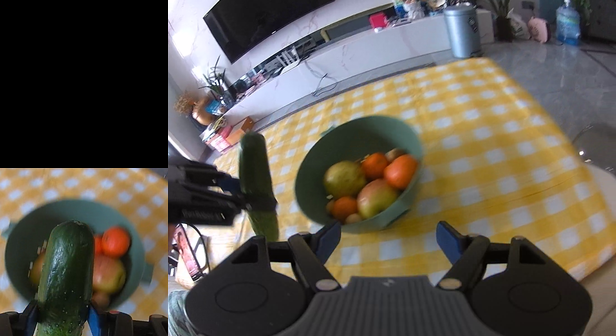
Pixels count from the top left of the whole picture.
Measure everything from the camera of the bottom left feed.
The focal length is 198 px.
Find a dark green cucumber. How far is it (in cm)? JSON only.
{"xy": [67, 277], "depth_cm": 13.0}
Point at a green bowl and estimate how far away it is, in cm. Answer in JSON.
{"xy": [76, 210], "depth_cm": 33.4}
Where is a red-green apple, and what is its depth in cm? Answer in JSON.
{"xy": [108, 275], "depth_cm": 27.3}
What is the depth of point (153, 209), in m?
0.41
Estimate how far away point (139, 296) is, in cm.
31.7
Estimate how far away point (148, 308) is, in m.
0.31
